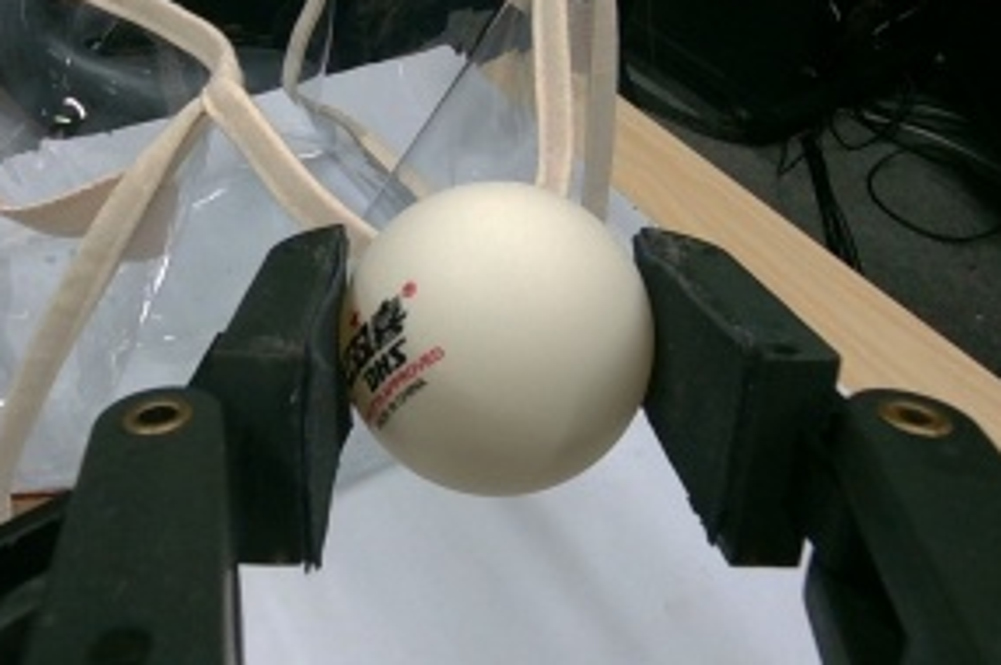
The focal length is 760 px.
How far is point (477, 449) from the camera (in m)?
0.085
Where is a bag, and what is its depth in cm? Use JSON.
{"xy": [187, 40], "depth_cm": 20.8}
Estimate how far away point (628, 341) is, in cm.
8.9
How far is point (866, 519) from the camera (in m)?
0.061
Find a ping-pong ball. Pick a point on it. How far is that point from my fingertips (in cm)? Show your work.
Where the fingertips would meet: pixel (489, 288), depth ≈ 11.2 cm
Ping-pong ball: pixel (495, 334), depth ≈ 8.4 cm
Ahead = object depth − fingertip depth = 8.4 − 11.2 = -2.8 cm
Right of the fingertips ≈ -0.2 cm
Down from the fingertips ≈ 0.3 cm
Distance = √(ahead² + right² + down²) = √((-2.8)² + (-0.2)² + 0.3²) = 2.8 cm
